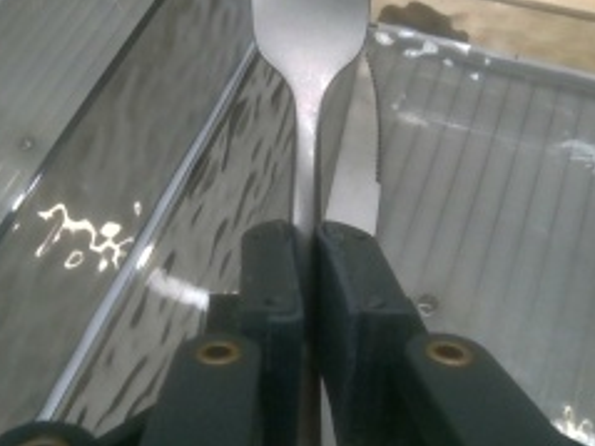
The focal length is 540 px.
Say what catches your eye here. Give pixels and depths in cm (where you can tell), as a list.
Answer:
- metal fork (302,6)
- knife (359,165): 23.5 cm

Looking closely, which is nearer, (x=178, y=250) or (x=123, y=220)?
(x=178, y=250)

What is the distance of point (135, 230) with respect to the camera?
0.218 metres

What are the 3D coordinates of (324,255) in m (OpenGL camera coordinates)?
(0.004, -0.005, -0.090)

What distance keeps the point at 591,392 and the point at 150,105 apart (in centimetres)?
18.6

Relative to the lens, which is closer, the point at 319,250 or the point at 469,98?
the point at 319,250

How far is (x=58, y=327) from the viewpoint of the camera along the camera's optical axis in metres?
0.187

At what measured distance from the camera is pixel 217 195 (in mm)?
173

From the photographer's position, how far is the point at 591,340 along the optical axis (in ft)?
0.663

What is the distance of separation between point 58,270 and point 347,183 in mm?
120

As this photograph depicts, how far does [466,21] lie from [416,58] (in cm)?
2.6

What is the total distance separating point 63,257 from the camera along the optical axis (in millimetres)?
177

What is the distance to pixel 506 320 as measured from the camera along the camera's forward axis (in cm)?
20.6

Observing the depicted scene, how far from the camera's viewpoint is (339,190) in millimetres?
231

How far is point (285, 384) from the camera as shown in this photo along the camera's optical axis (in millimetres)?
73

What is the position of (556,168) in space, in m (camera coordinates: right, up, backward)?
(0.107, 0.023, -0.232)

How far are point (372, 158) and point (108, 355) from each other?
0.467ft

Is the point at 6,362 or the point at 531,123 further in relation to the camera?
the point at 531,123
